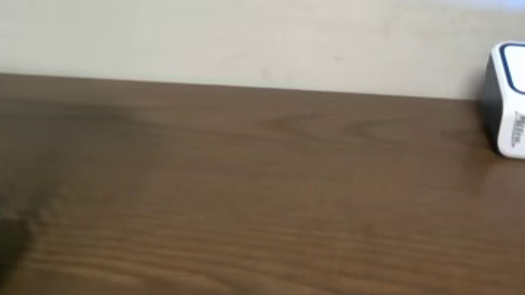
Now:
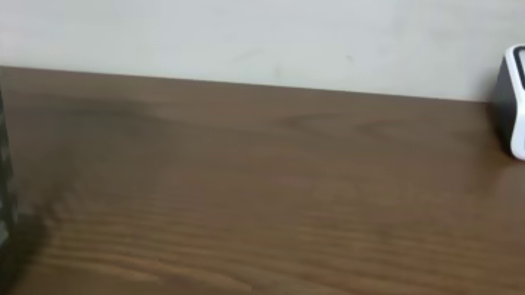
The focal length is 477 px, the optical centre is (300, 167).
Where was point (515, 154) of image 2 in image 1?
[502, 151]
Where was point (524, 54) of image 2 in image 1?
[510, 51]
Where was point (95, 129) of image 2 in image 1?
[83, 133]
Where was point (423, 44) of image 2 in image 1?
[410, 43]
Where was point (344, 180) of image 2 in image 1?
[330, 180]
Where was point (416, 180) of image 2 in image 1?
[402, 179]
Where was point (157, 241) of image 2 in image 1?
[140, 244]
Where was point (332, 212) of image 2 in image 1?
[317, 212]
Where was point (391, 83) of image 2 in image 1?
[379, 83]
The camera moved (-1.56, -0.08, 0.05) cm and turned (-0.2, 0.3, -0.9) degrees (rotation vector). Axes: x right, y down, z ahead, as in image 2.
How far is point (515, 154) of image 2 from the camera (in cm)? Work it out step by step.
In image 1: (502, 151)
Lens distortion: small
Corrected for the turn = (502, 151) rotated by (0.2, -0.3, 0.9) degrees = (499, 153)
Shift in x = 499 - 515 = -16 px
Pixels from centre = 499 - 300 = 199 px
Depth = (focal length × move right - pixels from centre × move ahead) / shift = (477 × (-1.56) - 199 × 0.05) / (-16) = (-744.12 - 9.95) / (-16) = -754.07 / (-16) = 47.1 cm
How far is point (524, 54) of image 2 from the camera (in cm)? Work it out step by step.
In image 1: (510, 51)
Lens distortion: small
Corrected for the turn = (510, 51) rotated by (0.2, -0.3, 0.9) degrees = (509, 53)
Shift in x = 509 - 524 = -15 px
Pixels from centre = 509 - 300 = 209 px
Depth = (focal length × move right - pixels from centre × move ahead) / shift = (477 × (-1.56) - 209 × 0.05) / (-15) = (-744.12 - 10.45) / (-15) = -754.57 / (-15) = 50.3 cm
